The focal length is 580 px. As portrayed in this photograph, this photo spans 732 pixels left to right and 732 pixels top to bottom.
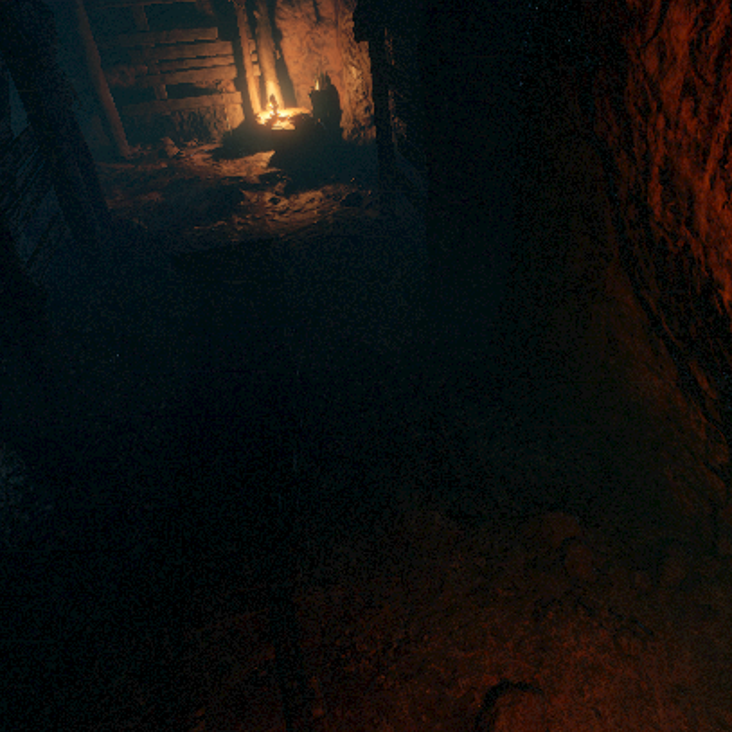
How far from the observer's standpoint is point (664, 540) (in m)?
4.29

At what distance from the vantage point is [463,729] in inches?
137

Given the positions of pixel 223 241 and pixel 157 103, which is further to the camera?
pixel 157 103

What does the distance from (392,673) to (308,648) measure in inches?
22.7

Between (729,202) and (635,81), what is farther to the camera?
(635,81)

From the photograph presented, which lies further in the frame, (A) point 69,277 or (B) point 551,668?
(A) point 69,277

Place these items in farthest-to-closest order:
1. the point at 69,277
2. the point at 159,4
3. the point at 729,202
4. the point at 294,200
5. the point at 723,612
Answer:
the point at 159,4 > the point at 294,200 > the point at 69,277 > the point at 723,612 > the point at 729,202

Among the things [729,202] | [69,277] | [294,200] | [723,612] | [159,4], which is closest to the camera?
[729,202]

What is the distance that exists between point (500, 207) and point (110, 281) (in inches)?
212

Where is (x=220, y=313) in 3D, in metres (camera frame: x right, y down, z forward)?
(-1.77, -0.68, 7.19)

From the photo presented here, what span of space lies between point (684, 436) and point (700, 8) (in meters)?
2.65

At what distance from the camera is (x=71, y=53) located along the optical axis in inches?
460

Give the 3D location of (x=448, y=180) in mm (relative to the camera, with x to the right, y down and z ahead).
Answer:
(838, -1870, 5573)

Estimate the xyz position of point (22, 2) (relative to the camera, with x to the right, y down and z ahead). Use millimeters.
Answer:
(-4318, -4614, 7197)

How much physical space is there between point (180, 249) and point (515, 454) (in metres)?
5.94

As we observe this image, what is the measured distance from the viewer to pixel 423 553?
4405mm

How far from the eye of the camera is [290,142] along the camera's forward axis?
11.7 meters

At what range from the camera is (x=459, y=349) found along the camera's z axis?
244 inches

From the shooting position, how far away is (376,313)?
6.94 metres

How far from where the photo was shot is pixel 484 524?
4530 mm

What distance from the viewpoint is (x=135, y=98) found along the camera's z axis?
12.7 meters

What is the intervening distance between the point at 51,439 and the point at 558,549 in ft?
15.5

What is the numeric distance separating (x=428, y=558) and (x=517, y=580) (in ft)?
2.14
